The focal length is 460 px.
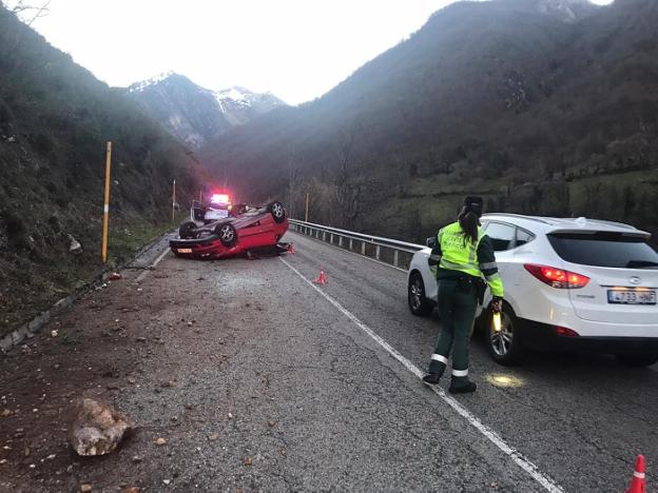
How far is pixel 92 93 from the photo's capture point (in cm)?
2825

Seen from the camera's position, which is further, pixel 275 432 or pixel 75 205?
pixel 75 205

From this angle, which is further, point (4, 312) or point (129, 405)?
point (4, 312)

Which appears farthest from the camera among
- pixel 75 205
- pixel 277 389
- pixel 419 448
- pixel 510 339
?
pixel 75 205

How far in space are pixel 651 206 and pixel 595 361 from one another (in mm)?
30340

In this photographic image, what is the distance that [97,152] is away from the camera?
20906mm

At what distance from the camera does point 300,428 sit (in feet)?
12.4

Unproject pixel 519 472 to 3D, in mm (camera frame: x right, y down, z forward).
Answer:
(1330, 1581, 3244)

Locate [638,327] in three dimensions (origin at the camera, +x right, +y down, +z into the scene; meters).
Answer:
(3.13, 0.82, 4.70)

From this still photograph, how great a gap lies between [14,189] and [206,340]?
7.39 m

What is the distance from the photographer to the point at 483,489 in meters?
3.03

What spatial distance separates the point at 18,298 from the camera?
270 inches

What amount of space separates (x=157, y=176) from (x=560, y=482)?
3611 centimetres

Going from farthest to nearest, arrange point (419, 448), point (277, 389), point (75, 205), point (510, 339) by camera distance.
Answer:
point (75, 205)
point (510, 339)
point (277, 389)
point (419, 448)

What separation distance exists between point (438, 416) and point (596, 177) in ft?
186

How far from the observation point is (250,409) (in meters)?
4.08

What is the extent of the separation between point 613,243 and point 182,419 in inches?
187

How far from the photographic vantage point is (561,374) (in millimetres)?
5285

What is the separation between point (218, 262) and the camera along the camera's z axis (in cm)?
1357

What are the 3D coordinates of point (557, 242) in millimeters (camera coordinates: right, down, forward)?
(2536, -41, 5156)

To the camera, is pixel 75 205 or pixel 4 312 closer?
pixel 4 312

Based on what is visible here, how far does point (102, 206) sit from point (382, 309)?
14302 mm

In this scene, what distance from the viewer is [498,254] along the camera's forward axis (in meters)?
5.92
